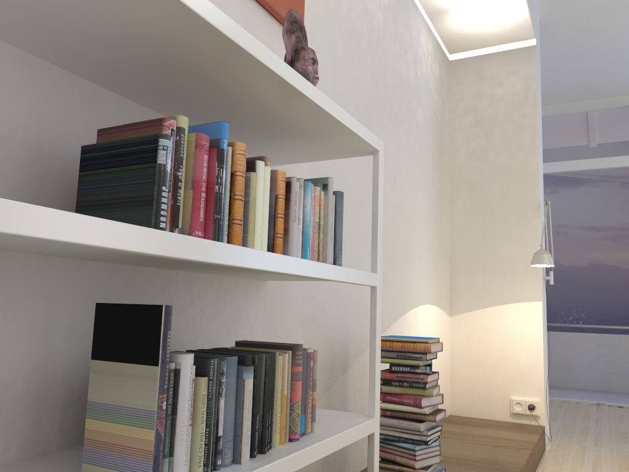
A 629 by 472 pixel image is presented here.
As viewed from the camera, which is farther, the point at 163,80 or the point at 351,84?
the point at 351,84

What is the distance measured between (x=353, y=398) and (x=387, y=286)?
74cm

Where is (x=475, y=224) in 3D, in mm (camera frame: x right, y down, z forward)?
(1330, -99, 4510)

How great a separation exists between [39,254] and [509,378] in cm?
385

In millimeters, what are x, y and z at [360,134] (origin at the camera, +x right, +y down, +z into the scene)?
(147, -322, 1723)

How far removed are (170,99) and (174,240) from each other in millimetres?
649

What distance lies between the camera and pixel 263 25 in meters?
2.09

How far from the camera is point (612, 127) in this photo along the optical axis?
725cm

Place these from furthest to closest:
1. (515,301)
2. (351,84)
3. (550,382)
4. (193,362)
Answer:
(550,382) > (515,301) > (351,84) > (193,362)

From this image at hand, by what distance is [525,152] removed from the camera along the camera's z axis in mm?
4400

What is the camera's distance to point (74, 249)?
3.48 ft

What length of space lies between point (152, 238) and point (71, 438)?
2.21ft

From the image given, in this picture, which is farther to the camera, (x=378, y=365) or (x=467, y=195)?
(x=467, y=195)

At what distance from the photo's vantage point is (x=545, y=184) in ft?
38.3

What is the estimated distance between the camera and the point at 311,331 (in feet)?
7.71

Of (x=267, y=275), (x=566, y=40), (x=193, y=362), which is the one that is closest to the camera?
(x=193, y=362)

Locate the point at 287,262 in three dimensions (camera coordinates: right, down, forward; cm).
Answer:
(-6, 6, 129)

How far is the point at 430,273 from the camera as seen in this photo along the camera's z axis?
4040mm

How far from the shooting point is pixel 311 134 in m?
1.71

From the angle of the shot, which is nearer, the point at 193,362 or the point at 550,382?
the point at 193,362

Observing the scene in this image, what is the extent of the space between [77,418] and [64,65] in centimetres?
83

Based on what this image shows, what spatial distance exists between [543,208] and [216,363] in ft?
13.4

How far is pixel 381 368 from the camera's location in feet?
10.1
